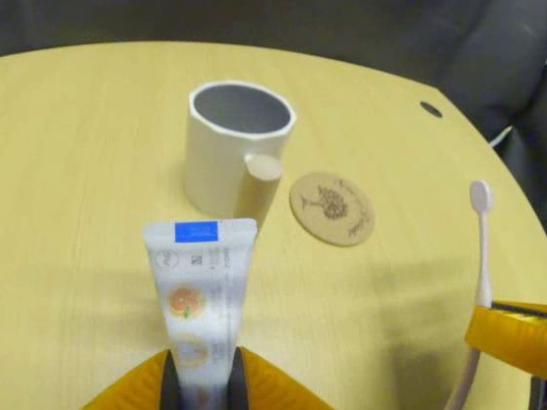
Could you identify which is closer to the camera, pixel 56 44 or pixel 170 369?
pixel 170 369

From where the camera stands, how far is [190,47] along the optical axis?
20.71 inches

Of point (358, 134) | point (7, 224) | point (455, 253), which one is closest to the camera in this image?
point (7, 224)

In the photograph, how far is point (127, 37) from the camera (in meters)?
0.498

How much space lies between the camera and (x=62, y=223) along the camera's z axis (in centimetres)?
23.1

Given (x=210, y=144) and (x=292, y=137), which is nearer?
(x=210, y=144)

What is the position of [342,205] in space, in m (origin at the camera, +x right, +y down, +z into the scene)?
(0.074, -0.001, 0.328)

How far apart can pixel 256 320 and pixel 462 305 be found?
9.56 inches

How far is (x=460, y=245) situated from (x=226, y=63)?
483mm

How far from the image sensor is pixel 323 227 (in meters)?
0.298

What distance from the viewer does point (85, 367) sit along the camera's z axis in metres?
0.158

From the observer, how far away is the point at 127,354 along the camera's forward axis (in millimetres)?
179

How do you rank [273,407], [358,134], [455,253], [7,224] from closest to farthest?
[273,407] → [7,224] → [455,253] → [358,134]

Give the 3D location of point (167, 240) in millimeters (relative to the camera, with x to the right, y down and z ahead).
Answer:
(-35, 14, 101)

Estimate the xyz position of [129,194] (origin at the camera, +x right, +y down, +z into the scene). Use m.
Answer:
(-0.134, -0.013, 0.273)

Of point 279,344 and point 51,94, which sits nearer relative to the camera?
point 279,344

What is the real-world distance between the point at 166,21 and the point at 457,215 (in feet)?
2.036

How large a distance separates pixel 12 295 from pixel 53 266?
46 mm

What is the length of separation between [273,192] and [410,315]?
19.4 centimetres

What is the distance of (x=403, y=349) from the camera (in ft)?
0.783

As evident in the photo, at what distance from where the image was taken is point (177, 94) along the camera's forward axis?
403mm

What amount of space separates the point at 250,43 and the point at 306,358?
24.57 inches

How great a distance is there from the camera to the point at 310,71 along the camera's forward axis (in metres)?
0.554
